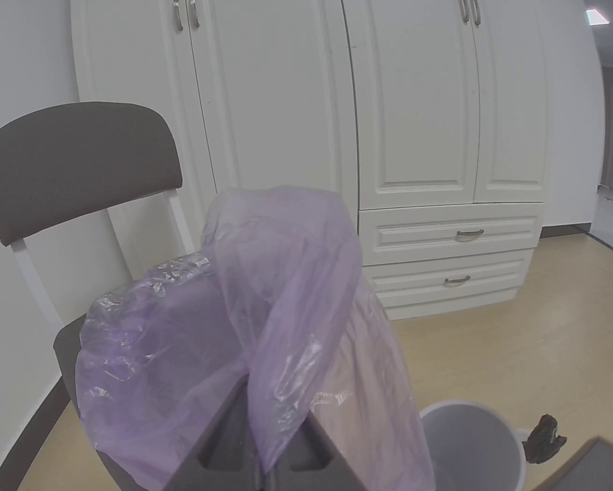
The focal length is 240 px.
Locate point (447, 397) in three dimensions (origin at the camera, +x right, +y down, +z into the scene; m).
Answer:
(0.423, 0.425, 0.588)

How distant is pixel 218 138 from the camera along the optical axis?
1.918 feet

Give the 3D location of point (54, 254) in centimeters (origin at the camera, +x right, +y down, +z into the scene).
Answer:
(-84.8, 2.5, 54.7)

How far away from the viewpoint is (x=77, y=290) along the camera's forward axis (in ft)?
2.091

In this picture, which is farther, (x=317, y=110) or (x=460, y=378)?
(x=460, y=378)

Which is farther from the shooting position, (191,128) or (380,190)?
(380,190)

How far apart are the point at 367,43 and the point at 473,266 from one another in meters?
0.796

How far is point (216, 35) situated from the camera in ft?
1.542

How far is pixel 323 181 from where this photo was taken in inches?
26.03

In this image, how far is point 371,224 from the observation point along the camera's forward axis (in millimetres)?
724

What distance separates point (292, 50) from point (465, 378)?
1.036 metres

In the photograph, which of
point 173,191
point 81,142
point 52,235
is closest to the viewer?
point 81,142

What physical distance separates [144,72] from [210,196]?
0.406 metres

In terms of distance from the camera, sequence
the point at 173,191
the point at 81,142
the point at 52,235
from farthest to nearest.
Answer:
the point at 52,235 → the point at 173,191 → the point at 81,142

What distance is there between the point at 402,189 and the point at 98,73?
95.9cm

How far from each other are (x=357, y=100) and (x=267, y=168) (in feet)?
0.978

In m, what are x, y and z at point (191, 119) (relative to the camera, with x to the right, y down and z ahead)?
(-0.293, -0.340, 0.554)

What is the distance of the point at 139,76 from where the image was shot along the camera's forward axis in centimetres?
48.0

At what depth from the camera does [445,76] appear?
22.16 inches

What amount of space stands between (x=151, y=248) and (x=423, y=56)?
3.271ft

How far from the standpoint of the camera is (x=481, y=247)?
78.6 centimetres

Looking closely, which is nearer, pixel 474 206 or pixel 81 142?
pixel 81 142

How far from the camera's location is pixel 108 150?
33.1cm
